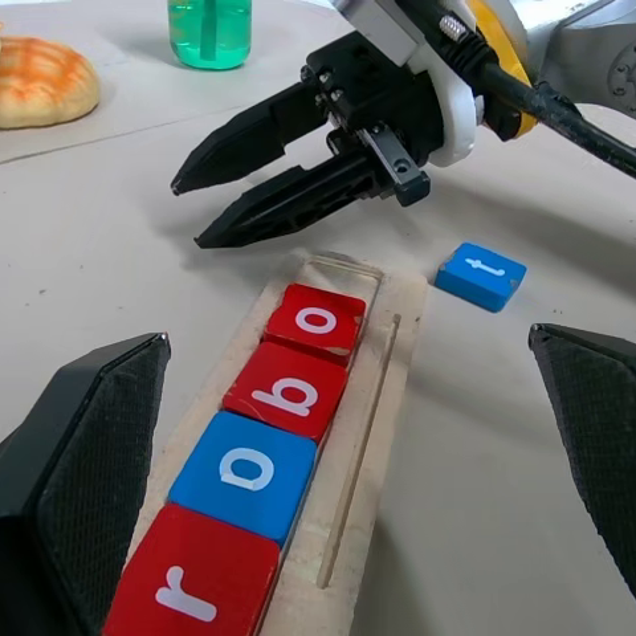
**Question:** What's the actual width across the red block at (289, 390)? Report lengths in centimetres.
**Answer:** 3.2 cm

